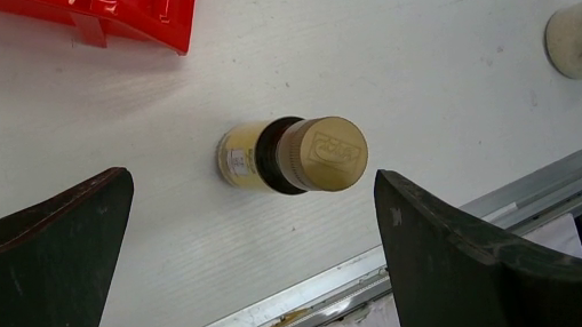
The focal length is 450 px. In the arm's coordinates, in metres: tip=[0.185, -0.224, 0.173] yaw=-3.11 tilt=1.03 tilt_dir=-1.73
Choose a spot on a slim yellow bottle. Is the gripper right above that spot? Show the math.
Slim yellow bottle: at (299, 156)
Going straight down, the gripper lands at: (188, 180)
Gap right in the picture: about 0.019 m
Gap up in the picture: about 0.009 m
Picture right, in the arm's axes = (cos(yaw), sin(yaw)) = (cos(-3.11), sin(-3.11)) = (-1.000, -0.032)
Picture up, in the arm's axes = (-sin(yaw), cos(yaw)) = (0.032, -1.000)
Move = gap right * picture right + gap up * picture up = 0.019 * (-1.000, -0.032) + 0.009 * (0.032, -1.000) = (-0.019, -0.010) m
Target = tip + move = (0.185, -0.224) + (-0.019, -0.010) = (0.166, -0.234) m
Distance to move = sqrt((-0.019)^2 + (-0.010)^2) = 0.021 m
Lined up (within 0.02 m)? 0.021 >= 0.02, so no
